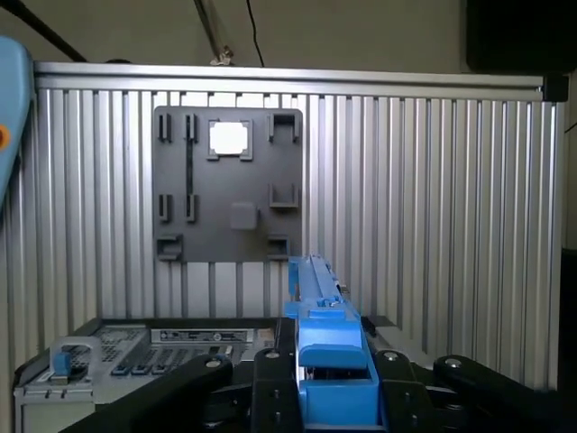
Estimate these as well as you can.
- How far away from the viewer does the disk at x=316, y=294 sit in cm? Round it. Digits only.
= 16
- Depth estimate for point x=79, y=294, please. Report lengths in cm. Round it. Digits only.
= 49
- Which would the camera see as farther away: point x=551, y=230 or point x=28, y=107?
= point x=551, y=230
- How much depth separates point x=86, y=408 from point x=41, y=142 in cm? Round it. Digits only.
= 15
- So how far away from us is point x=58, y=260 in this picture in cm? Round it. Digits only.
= 49
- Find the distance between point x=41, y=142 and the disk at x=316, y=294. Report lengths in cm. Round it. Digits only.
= 50
